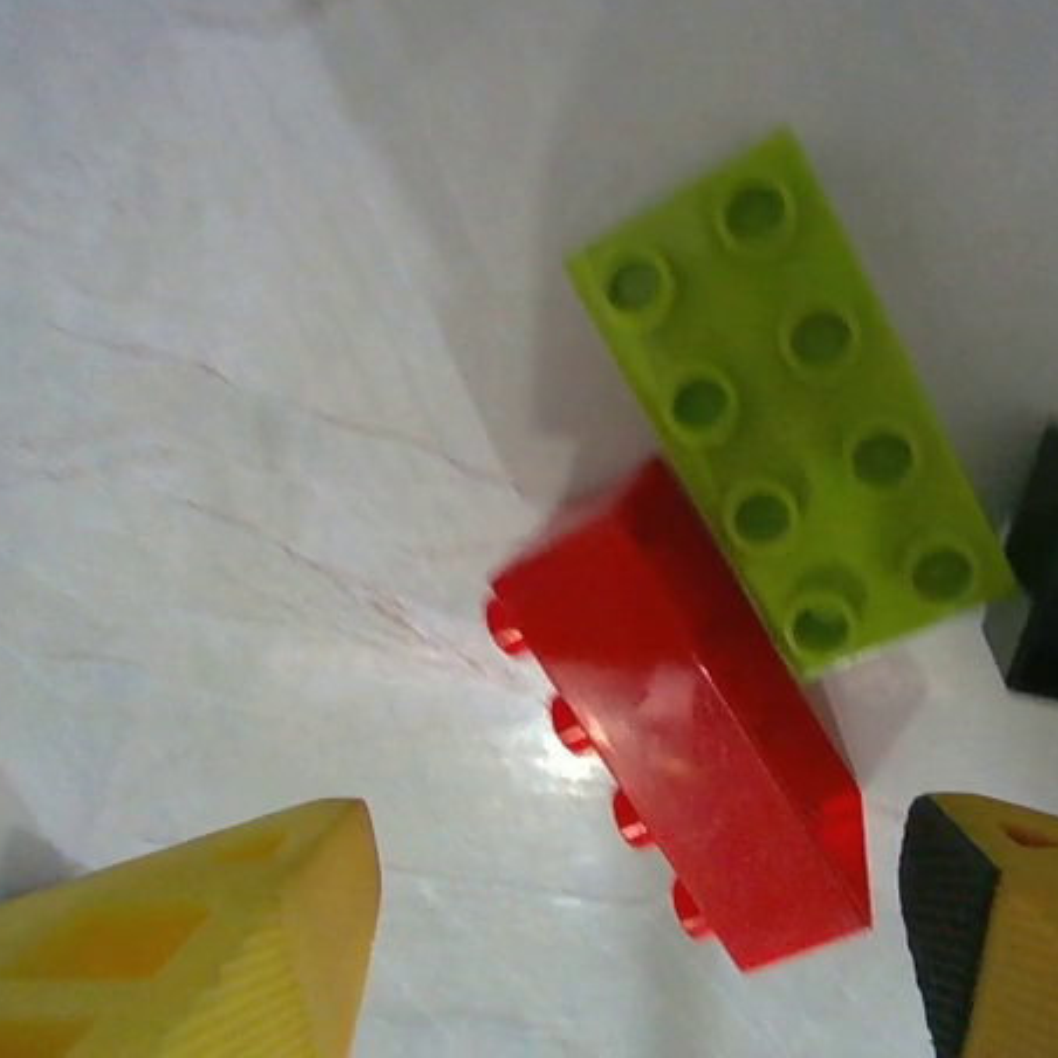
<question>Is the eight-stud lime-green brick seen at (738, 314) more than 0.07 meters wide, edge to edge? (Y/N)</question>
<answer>N.</answer>
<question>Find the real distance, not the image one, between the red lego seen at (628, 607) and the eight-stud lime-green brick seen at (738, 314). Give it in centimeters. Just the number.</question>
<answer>4</answer>
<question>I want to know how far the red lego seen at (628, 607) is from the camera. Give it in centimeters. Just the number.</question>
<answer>11</answer>
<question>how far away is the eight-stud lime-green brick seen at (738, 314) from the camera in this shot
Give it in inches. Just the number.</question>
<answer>4</answer>
